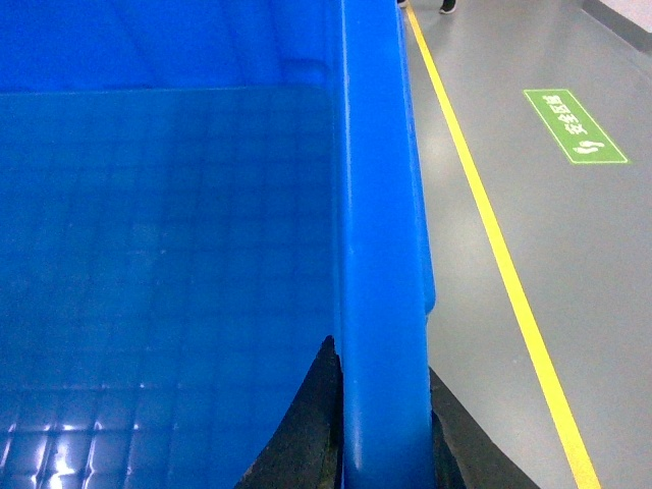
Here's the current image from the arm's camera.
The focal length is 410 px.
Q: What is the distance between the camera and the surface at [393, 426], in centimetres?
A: 7.1 cm
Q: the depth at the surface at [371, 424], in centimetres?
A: 7.1 cm
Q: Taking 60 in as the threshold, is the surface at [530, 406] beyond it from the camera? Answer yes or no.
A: no
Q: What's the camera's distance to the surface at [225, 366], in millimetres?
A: 228 mm
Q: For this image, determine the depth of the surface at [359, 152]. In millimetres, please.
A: 88 mm
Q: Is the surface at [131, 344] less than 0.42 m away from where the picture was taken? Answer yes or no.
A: yes
